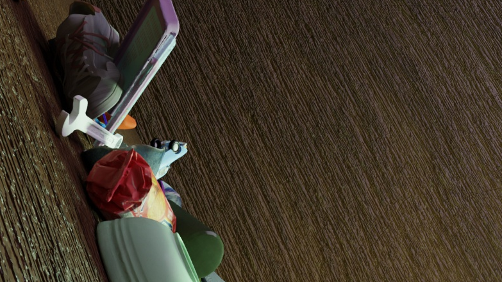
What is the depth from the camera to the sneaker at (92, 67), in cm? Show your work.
Opposite edges: (86, 2), (90, 117)
Real size parallel to the image plane ≈ 15.9 cm
Apparent size = √((90 − 86)² + (117 − 2)²) = 115 px
Focal length ≈ 590 px
Depth = focal length × real size ÷ apparent size = 590 × 15.9 ÷ 115 = 81.6 cm
